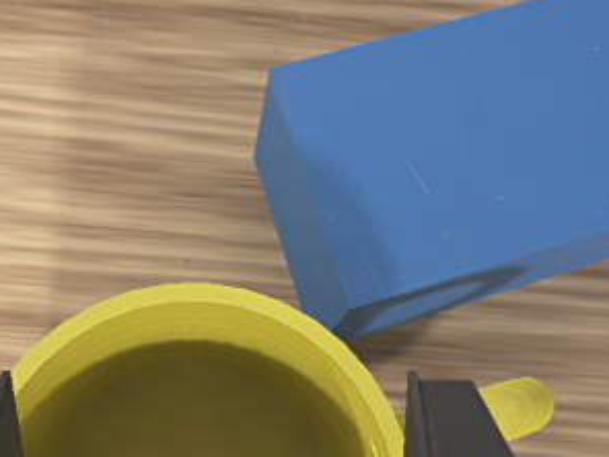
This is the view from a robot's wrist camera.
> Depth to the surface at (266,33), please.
It's 0.280 meters away.
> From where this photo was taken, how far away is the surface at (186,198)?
Around 0.267 meters.
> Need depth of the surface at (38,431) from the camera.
0.209 meters, roughly.
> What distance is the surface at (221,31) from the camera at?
Maybe 0.278 meters.
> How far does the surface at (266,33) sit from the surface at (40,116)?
About 0.062 meters, straight-line.
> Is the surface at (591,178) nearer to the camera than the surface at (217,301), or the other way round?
The surface at (217,301).
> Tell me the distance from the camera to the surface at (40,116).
0.268 meters, roughly.
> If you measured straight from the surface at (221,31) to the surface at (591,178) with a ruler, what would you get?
I'd say 0.109 meters.
